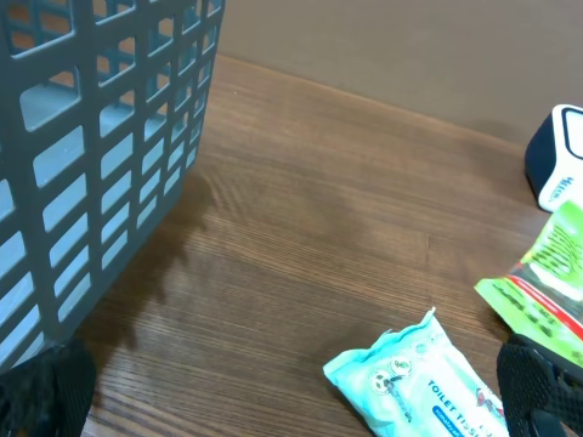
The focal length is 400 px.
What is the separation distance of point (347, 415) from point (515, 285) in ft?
0.623

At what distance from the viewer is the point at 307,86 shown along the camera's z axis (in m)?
0.572

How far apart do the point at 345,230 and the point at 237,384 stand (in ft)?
0.561

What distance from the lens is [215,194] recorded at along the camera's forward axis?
35.7 centimetres

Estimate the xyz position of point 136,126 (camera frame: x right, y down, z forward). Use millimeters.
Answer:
(-74, -44, 191)

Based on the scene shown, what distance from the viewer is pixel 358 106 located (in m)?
0.558

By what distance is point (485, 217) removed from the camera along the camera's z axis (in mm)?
417

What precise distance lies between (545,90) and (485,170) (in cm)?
15.8

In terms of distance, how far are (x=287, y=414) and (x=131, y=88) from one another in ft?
0.628

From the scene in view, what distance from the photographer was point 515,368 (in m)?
0.086

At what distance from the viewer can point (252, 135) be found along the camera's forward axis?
44.4cm

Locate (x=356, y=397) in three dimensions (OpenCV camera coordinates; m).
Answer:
(0.037, 0.101, 0.222)

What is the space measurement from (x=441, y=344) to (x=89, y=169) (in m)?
0.209

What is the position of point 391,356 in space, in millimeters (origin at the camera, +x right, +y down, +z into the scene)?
(59, 81, 231)

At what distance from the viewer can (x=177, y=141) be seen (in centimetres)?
26.2

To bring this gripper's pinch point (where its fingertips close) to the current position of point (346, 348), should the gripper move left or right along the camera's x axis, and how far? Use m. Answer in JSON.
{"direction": "right", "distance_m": 0.037}

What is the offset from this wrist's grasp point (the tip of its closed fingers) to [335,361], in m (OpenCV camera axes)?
(0.026, 0.052, 0.140)

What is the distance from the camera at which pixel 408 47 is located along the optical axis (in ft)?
1.757

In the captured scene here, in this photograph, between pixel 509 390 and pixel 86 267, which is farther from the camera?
pixel 86 267

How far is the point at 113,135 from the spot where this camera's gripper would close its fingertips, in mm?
130

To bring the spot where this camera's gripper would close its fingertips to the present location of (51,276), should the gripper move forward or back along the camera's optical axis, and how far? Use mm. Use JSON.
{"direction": "forward", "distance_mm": 72}

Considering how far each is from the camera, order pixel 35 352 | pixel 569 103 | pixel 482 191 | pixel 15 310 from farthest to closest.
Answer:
1. pixel 569 103
2. pixel 482 191
3. pixel 35 352
4. pixel 15 310

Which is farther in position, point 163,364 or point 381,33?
point 381,33

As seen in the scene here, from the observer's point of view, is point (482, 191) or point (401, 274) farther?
point (482, 191)

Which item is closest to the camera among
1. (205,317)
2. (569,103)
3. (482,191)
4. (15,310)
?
(15,310)

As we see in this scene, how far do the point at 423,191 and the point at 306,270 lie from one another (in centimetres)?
19.1

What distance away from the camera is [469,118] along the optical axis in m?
0.575
